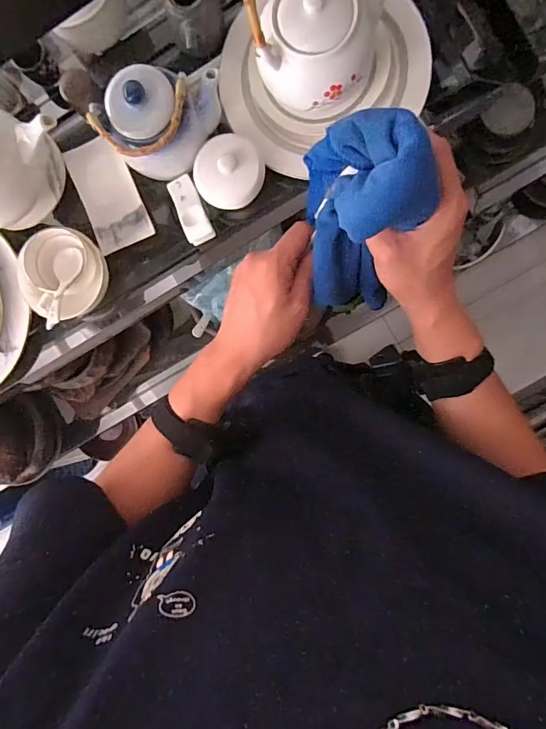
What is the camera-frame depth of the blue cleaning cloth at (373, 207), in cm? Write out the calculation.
Opposite edges: (371, 108), (373, 310)
Physical size across the view ≈ 15.9 cm
Size in pixels = sqrt((373 - 371)^2 + (310 - 108)^2) = 202 px
Focal length ≈ 410 px
Depth = focal length * physical size / size in pixels = 410 * 15.9 / 202 = 32.3 cm
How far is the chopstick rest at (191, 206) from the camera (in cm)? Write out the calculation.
Opposite edges: (175, 179), (204, 243)
Physical size across the view ≈ 9.2 cm
Size in pixels = sqrt((204 - 175)^2 + (243 - 179)^2) = 70 px
Depth = focal length * physical size / size in pixels = 410 * 9.2 / 70 = 53.9 cm
